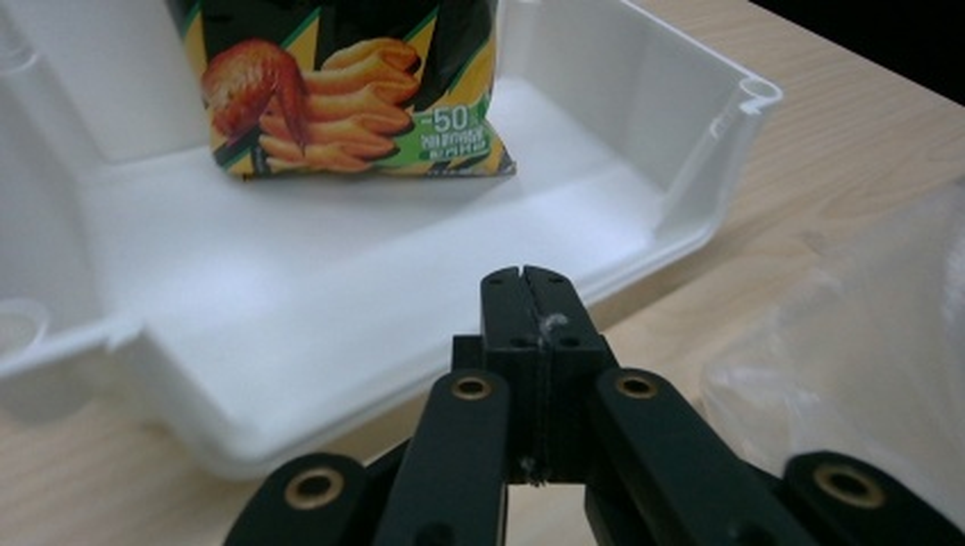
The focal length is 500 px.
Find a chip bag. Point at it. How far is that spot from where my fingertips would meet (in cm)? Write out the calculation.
Where the fingertips would meet: pixel (524, 306), depth ≈ 11.4 cm
Chip bag: pixel (347, 83), depth ≈ 20.5 cm
Forward = object depth - fingertip depth = 20.5 - 11.4 = 9.1 cm
Right of the fingertips ≈ -6.6 cm
Down from the fingertips ≈ -8.7 cm
Straight-line distance = sqrt(forward^2 + right^2 + down^2) = sqrt(9.1^2 + (-6.6)^2 + (-8.7)^2) = 14.2 cm
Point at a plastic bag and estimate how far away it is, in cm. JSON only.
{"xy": [838, 381], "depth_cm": 21.5}
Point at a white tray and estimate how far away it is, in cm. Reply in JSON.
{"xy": [262, 301], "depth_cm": 20.6}
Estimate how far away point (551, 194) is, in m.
0.27
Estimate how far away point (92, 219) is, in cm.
22.2
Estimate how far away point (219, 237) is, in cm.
22.5
